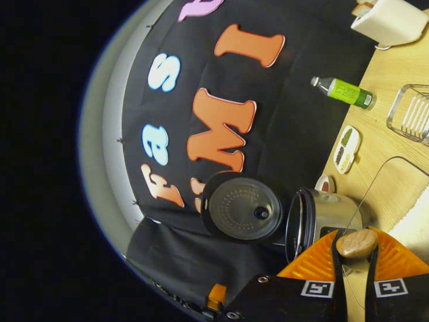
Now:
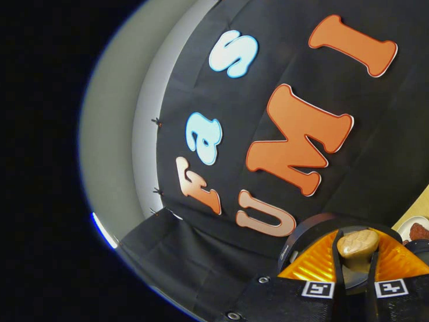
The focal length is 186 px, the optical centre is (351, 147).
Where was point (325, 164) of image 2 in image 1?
[243, 143]
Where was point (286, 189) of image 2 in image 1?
[221, 169]
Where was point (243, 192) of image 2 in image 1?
[193, 180]
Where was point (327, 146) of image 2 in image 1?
[241, 128]
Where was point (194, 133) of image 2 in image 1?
[149, 142]
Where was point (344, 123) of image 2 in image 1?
[249, 108]
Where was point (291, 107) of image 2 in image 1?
[209, 104]
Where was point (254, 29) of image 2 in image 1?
[176, 50]
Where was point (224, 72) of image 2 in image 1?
[160, 88]
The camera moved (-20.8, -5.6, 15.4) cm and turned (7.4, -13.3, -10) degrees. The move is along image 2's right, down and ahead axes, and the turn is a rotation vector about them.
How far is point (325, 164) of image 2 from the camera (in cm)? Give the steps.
In image 1: (243, 143)
Lens distortion: too large to triangulate
Depth by eye: about 66.5 cm
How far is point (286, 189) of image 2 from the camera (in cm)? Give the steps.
In image 1: (221, 169)
Lens distortion: too large to triangulate
Depth by eye: about 69.7 cm
